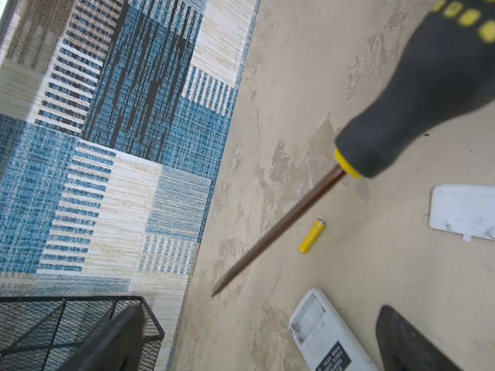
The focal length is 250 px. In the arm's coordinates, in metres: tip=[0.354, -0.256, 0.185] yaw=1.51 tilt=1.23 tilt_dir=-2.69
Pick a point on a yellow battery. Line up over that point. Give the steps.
Yellow battery: pixel (320, 225)
Where the gripper would land: (439, 320)
Gap right in the image ≈ -0.087 m
Gap up in the image ≈ 0.088 m
Image right, in the arm's axes = (cos(yaw), sin(yaw)) = (cos(1.51), sin(1.51)) = (0.061, 0.998)
Image up, in the arm's axes = (-sin(yaw), cos(yaw)) = (-0.998, 0.061)
Move = gap right · image right + gap up · image up = -0.087 · (0.061, 0.998) + 0.088 · (-0.998, 0.061) = (-0.093, -0.081) m
Target = tip + move = (0.354, -0.256) + (-0.093, -0.081) = (0.261, -0.337) m
Distance to move = √((-0.093)² + (-0.081)²) = 0.123 m
Lined up to begin with (within 0.02 m)? 0.123 ≥ 0.02, so no
